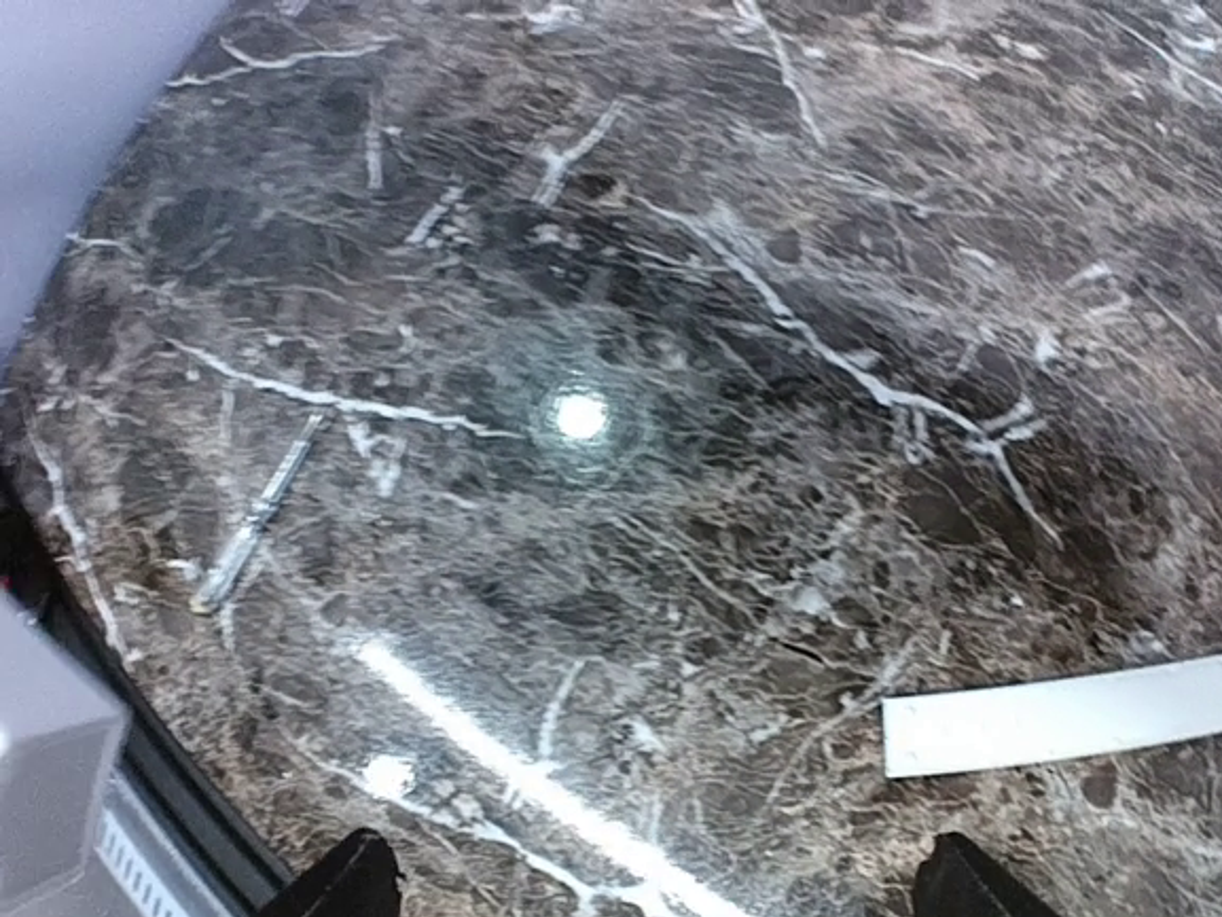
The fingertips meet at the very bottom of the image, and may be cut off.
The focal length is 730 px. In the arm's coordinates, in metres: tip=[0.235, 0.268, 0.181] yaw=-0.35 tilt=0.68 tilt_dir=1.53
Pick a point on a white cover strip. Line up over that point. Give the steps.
White cover strip: pixel (1043, 721)
Where the gripper would land: (773, 740)
Gap right in the image ≈ 0.100 m
Gap up in the image ≈ 0.003 m
Image right, in the arm's axes = (cos(yaw), sin(yaw)) = (cos(-0.35), sin(-0.35)) = (0.939, -0.343)
Image up, in the arm's axes = (-sin(yaw), cos(yaw)) = (0.343, 0.939)
Move = gap right × image right + gap up × image up = 0.100 × (0.939, -0.343) + 0.003 × (0.343, 0.939) = (0.095, -0.031) m
Target = tip + move = (0.235, 0.268) + (0.095, -0.031) = (0.330, 0.237) m
Length of the move = √(0.095² + (-0.031)²) = 0.100 m
Lined up before the move (within 0.02 m)? 0.100 ≥ 0.02, so no
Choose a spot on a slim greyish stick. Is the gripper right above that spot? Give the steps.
Slim greyish stick: pixel (242, 545)
Where the gripper would land: (773, 740)
Gap right in the image ≈ -0.267 m
Gap up in the image ≈ 0.080 m
Image right, in the arm's axes = (cos(yaw), sin(yaw)) = (cos(-0.35), sin(-0.35)) = (0.939, -0.343)
Image up, in the arm's axes = (-sin(yaw), cos(yaw)) = (0.343, 0.939)
Move = gap right × image right + gap up × image up = -0.267 × (0.939, -0.343) + 0.080 × (0.343, 0.939) = (-0.223, 0.167) m
Target = tip + move = (0.235, 0.268) + (-0.223, 0.167) = (0.012, 0.435) m
Length of the move = √((-0.223)² + 0.167²) = 0.279 m
Lined up (within 0.02 m)? 0.279 ≥ 0.02, so no
